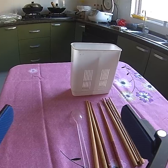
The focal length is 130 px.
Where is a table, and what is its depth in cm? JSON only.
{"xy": [34, 121], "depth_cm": 30.6}
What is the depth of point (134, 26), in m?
1.325
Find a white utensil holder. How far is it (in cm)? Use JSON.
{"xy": [94, 69], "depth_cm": 36.4}
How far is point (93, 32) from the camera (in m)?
1.534
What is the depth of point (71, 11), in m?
2.231
